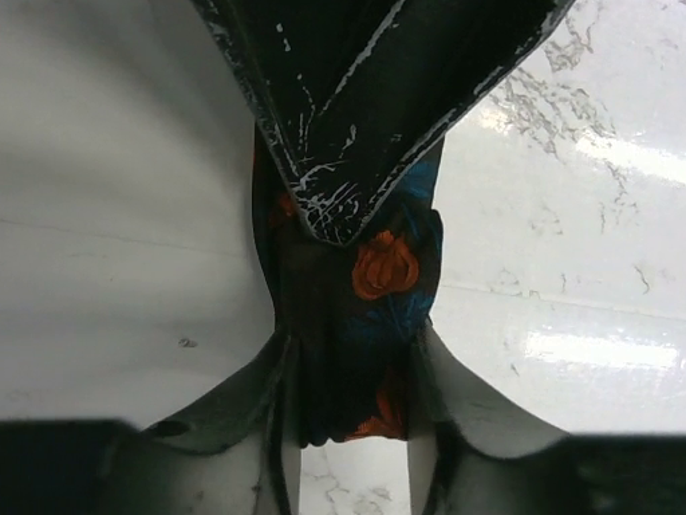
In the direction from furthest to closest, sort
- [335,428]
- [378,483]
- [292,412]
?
[378,483] > [335,428] > [292,412]

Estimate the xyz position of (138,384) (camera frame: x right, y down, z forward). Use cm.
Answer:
(-5.7, 3.5, 14.9)

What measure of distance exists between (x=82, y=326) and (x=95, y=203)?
0.033m

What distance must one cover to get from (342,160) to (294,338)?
1.77 inches

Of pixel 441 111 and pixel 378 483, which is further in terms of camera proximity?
pixel 378 483

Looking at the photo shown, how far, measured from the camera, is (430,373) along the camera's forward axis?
0.100 metres

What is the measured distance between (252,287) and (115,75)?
6.5 cm

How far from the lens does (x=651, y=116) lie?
179 millimetres

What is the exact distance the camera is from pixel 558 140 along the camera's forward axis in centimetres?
17.1

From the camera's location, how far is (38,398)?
0.142 metres

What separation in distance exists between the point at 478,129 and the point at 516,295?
0.189ft

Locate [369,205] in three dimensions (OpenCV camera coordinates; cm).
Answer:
(0.6, -1.2, 11.9)

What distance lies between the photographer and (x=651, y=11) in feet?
0.561

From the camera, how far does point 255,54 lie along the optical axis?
0.300 feet

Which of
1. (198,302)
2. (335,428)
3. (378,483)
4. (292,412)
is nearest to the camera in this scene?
(292,412)

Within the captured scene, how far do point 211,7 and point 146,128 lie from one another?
0.062m

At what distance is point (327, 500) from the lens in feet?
0.567

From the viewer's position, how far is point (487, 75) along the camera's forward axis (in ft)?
0.303

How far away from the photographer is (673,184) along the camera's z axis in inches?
7.39

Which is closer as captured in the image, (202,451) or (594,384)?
(202,451)

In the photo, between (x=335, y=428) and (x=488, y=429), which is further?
(x=335, y=428)

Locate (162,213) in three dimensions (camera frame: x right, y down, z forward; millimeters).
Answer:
(-48, -12, 142)

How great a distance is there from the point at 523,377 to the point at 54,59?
0.171m
